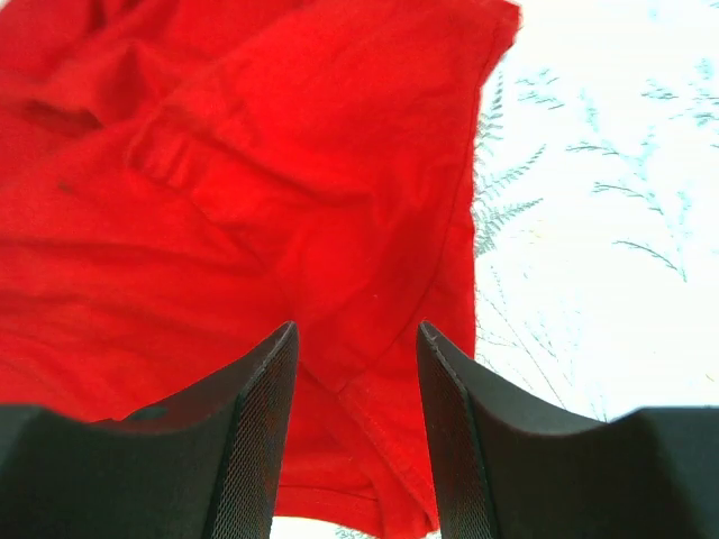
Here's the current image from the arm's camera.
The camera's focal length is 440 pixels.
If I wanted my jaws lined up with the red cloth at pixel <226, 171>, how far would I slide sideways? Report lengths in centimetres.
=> I'd say 6.3 cm left.
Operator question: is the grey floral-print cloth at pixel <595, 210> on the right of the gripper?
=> yes
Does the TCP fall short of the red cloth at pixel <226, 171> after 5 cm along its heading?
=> yes
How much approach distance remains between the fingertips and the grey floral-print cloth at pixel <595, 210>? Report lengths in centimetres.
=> 8.9 cm ahead.
